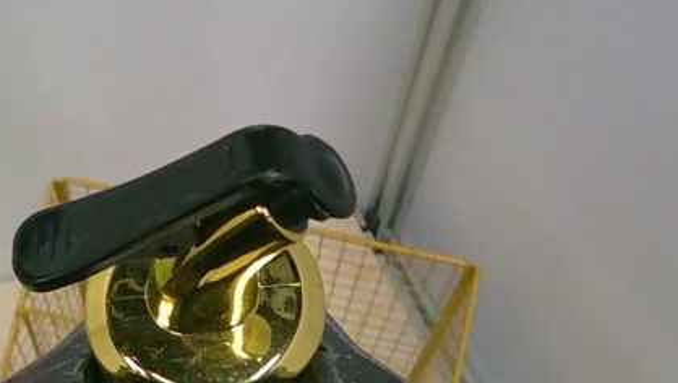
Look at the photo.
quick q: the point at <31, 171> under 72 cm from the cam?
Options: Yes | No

Yes

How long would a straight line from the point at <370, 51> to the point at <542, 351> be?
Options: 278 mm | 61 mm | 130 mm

278 mm

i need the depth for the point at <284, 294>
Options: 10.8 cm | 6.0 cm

10.8 cm

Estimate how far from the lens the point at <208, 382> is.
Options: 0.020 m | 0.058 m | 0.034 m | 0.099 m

0.099 m

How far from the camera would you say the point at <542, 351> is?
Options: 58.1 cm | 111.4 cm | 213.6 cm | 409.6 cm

58.1 cm

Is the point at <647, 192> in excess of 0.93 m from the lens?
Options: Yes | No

No

